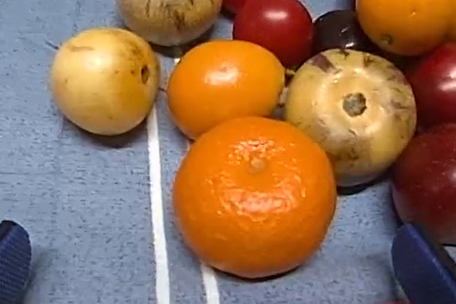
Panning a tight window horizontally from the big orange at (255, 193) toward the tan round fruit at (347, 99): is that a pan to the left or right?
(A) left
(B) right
B
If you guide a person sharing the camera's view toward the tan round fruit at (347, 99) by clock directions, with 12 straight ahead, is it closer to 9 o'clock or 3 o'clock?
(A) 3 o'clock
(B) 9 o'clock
A
